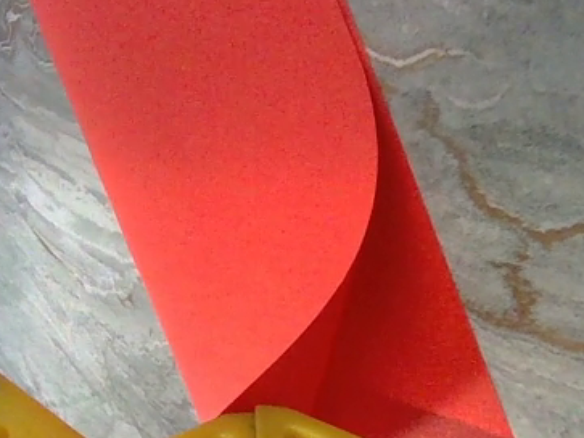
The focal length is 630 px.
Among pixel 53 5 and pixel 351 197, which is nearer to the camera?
pixel 351 197

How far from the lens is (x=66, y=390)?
0.918 ft

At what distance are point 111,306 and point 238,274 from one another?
84 millimetres

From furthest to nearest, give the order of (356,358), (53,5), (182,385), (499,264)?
(182,385), (53,5), (356,358), (499,264)

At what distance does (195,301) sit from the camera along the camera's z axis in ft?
0.503

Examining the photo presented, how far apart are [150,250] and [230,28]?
73mm

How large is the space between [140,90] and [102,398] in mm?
152

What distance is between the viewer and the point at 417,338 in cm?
10.0

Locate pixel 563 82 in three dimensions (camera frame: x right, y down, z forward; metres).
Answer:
(0.030, -0.015, 0.071)

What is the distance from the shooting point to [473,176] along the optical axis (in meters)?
0.084

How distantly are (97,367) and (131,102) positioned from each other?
0.433 feet

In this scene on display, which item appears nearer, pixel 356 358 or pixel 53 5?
pixel 356 358

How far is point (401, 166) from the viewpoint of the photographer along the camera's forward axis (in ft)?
0.301

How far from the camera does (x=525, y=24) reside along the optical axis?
0.072 m

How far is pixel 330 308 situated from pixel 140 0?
0.071 meters

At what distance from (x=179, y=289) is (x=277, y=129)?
0.212 ft

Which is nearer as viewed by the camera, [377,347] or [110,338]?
[377,347]

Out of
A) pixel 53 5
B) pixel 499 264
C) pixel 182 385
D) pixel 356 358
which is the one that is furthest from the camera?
pixel 182 385

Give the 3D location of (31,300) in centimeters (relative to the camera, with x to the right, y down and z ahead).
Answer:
(-11.6, 3.6, 27.2)

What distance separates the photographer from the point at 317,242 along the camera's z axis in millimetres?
110

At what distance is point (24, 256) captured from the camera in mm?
257

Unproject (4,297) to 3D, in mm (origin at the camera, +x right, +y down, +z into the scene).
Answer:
(-147, 40, 311)

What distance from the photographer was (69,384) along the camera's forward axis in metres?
0.271
